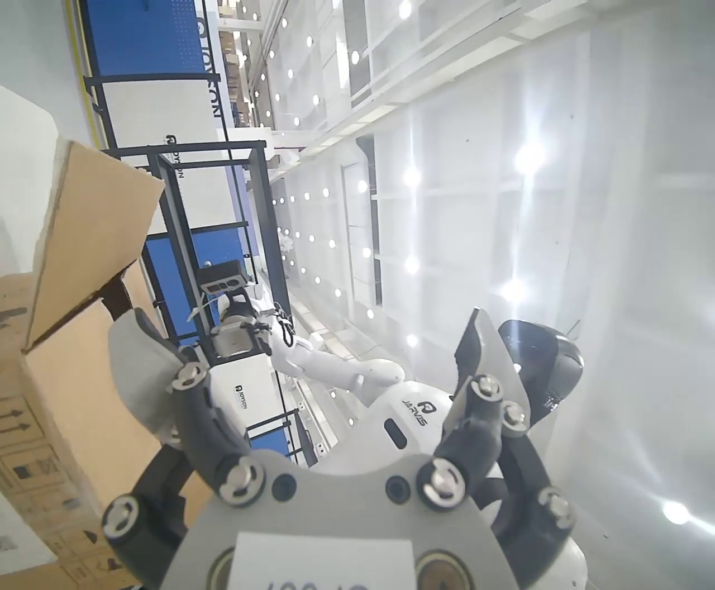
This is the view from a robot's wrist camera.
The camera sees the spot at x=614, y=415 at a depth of 338.9 cm.
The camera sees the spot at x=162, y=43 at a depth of 212.8 cm.
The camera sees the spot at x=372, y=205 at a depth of 623.3 cm.
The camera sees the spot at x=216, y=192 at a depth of 272.5 cm.
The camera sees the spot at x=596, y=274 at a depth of 343.7 cm.
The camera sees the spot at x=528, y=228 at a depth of 406.4 cm.
